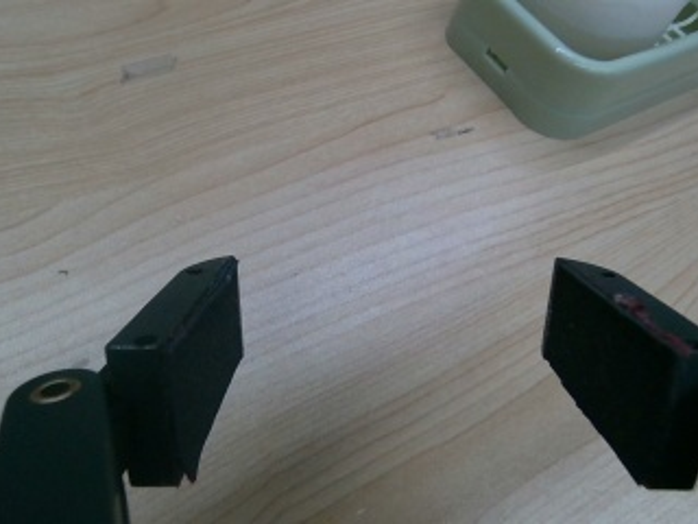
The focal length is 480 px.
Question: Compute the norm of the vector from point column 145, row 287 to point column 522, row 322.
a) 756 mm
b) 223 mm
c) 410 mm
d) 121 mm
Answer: d

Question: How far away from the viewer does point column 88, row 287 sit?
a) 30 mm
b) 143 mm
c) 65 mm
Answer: b

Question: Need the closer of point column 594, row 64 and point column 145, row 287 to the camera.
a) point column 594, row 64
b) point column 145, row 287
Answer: b

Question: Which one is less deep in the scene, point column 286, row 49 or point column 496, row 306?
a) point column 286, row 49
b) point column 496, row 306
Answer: b

